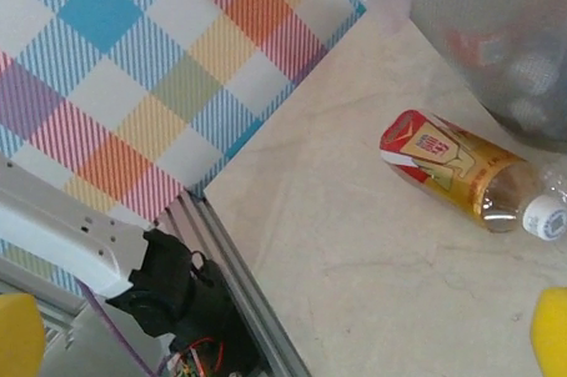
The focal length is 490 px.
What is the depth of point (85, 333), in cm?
77.3
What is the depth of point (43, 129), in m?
0.733
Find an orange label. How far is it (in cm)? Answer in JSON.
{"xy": [456, 164], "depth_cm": 40.9}
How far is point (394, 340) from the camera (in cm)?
42.0
